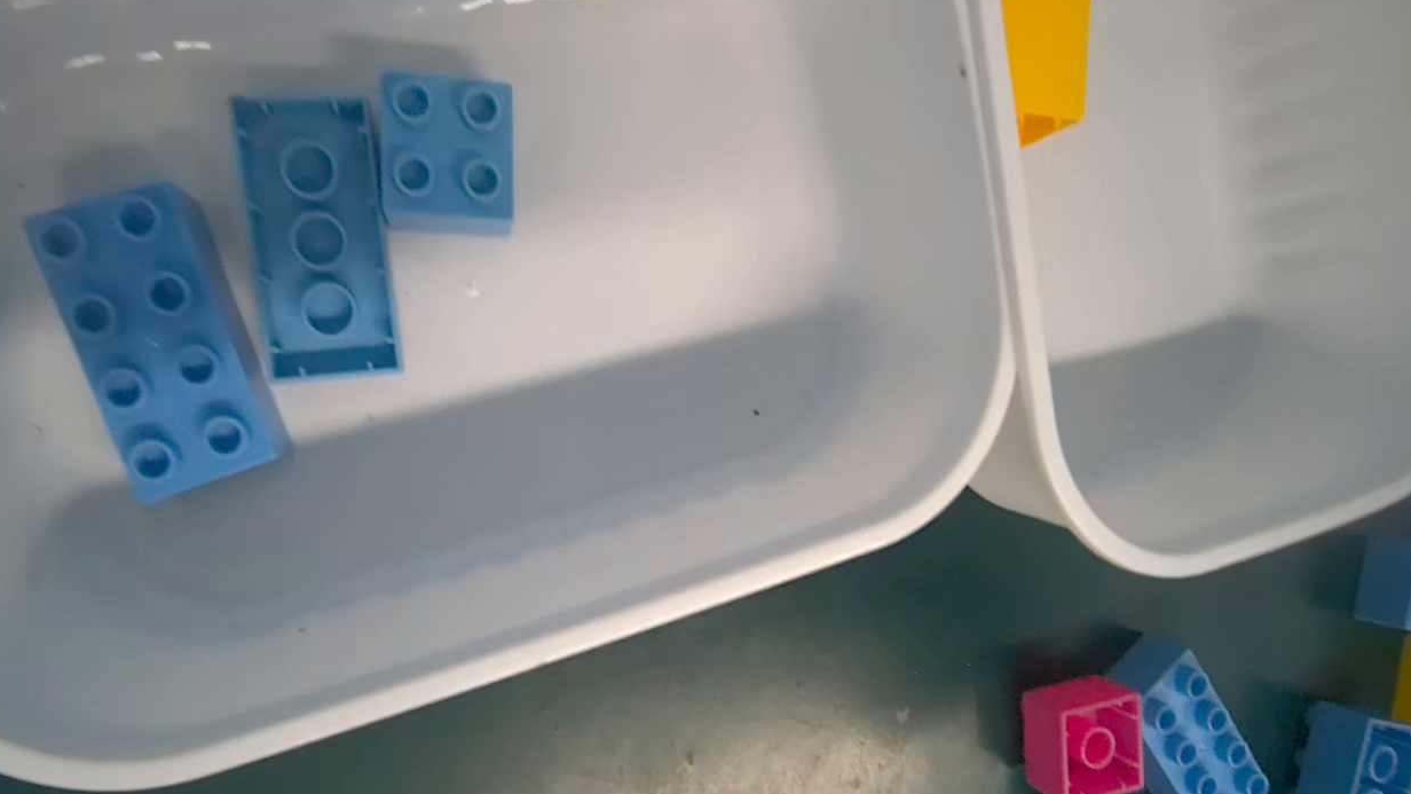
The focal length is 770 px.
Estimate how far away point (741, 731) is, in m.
0.246
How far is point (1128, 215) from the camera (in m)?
0.262
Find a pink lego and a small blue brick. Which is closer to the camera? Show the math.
Pink lego: at (1079, 716), depth ≈ 26.0 cm
Small blue brick: at (446, 119), depth ≈ 18.6 cm
Compare the depths: 18.6 < 26.0
Closer: small blue brick
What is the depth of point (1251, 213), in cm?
26.6
